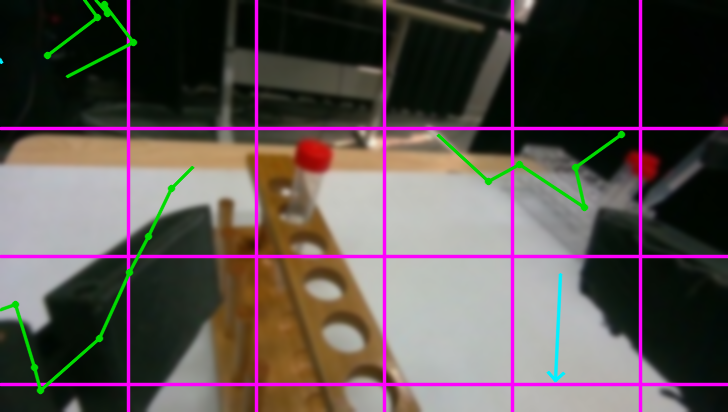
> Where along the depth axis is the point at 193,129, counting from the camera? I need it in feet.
5.6 feet.
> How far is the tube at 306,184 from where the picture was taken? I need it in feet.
0.7 feet.
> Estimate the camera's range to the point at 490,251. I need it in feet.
1.4 feet.
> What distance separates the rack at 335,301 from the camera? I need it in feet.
0.6 feet.
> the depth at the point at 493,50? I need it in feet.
8.6 feet.
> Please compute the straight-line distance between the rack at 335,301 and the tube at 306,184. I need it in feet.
0.2 feet.
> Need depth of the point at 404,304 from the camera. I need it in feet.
1.0 feet.
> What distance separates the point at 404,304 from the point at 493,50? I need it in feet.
9.0 feet.
